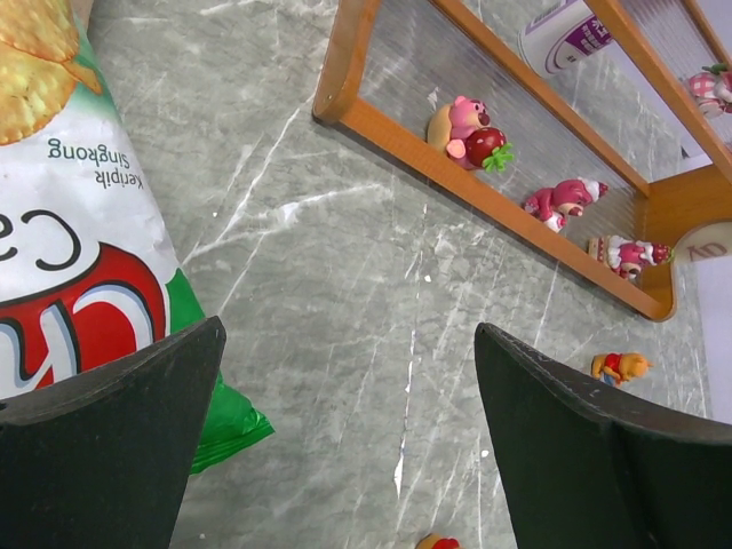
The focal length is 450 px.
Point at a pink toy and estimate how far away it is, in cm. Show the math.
Position in the image: (550, 205)
Endpoints: (556, 185), (579, 215)
Span in the image = √((579 − 556)² + (215 − 185)²) = 38 px
Real span ≈ 3.5 cm
Distance = focal length × real span ÷ span in the image = 450 × 3.5 ÷ 38 = 41.4 cm
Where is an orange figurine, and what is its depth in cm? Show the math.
Position in the image: (613, 368)
Endpoints: (621, 353), (622, 383)
Span in the image = √((622 − 621)² + (383 − 353)²) = 30 px
Real span ≈ 2.9 cm
Distance = focal length × real span ÷ span in the image = 450 × 2.9 ÷ 30 = 43.5 cm
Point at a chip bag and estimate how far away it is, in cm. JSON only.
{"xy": [95, 288], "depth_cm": 14.0}
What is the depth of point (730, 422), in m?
0.662
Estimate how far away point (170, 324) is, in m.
0.166
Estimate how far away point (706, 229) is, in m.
0.533
